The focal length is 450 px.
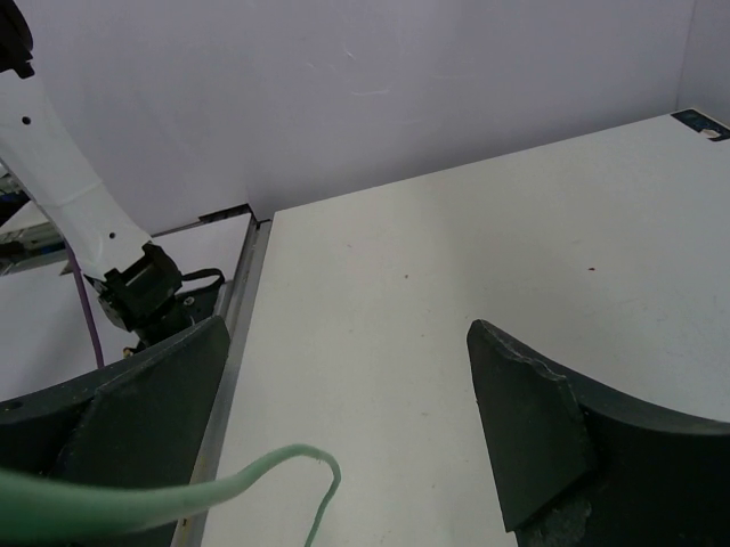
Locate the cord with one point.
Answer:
[274,462]

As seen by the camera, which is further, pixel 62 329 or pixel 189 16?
pixel 62 329

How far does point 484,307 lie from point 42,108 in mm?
461

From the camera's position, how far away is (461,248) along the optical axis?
576 mm

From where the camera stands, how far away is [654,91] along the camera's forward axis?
0.708 m

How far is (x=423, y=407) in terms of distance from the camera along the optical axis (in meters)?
0.416

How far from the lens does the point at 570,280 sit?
486 millimetres

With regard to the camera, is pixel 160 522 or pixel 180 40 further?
pixel 180 40

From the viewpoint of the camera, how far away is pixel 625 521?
65 mm

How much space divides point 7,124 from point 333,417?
14.84 inches

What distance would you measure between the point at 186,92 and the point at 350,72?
0.833ft

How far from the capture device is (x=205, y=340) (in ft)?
0.424

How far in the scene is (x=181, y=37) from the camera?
24.85 inches

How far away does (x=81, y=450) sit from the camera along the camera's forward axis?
0.242ft

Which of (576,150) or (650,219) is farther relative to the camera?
(576,150)

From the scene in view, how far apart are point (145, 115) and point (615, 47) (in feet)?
2.391

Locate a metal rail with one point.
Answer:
(233, 319)

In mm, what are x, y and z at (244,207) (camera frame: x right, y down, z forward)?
(-220, -132, 814)

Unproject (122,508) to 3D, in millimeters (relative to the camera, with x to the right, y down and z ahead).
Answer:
(-47, 45, 86)
